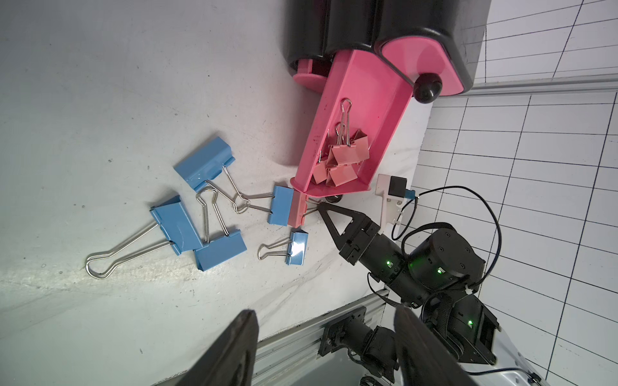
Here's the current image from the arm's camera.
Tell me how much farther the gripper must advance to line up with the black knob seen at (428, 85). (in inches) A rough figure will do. 8 inches
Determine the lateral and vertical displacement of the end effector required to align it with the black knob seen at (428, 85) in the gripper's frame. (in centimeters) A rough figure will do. 12 centimeters to the right; 8 centimeters up
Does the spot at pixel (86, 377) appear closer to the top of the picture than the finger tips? no
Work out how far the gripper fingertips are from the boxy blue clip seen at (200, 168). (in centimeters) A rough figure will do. 18 centimeters
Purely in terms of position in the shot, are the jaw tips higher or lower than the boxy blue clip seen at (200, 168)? lower
